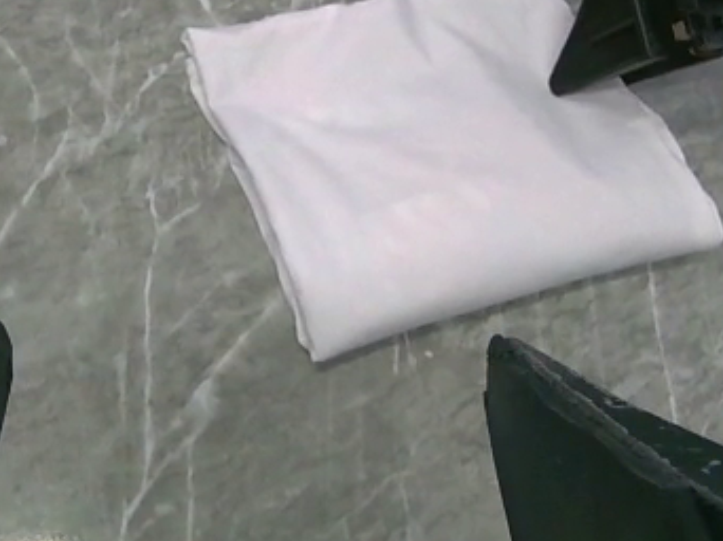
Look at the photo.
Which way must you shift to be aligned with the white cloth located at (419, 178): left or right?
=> right
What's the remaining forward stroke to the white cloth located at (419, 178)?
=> It's 243 mm.
